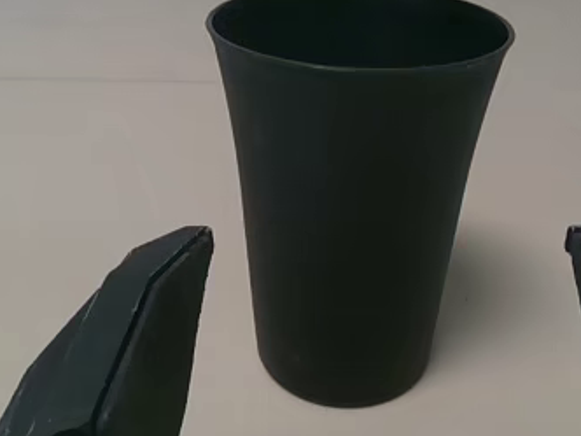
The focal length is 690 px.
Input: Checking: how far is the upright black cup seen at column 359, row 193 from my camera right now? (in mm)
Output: The upright black cup seen at column 359, row 193 sits about 181 mm away.
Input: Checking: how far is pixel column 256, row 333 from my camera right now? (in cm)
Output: It's roughly 24.2 cm from the lens.
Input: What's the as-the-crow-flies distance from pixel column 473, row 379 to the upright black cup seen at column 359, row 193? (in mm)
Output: 95 mm
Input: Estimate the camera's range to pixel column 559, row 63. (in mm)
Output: Looks like 525 mm.
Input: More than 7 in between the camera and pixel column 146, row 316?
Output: No.
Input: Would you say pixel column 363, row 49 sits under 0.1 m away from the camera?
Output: No.
